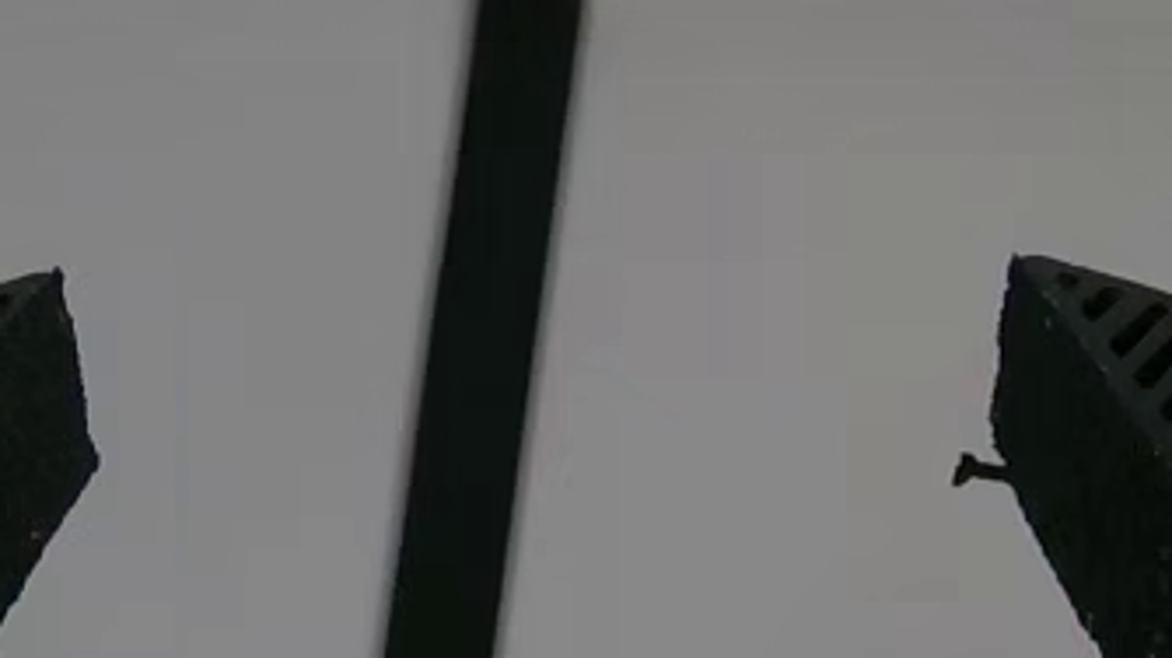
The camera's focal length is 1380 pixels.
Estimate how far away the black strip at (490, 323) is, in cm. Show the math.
Actual size ≈ 2.3 cm
Opposite edges: (431, 315), (538, 330)
Apparent size = √((538 − 431)² + (330 − 315)²) = 108 px
Depth = focal length × actual size ÷ apparent size = 1380 × 2.3 ÷ 108 = 29.4 cm
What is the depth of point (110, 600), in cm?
27.2
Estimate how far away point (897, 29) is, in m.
0.312
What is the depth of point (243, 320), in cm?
28.1
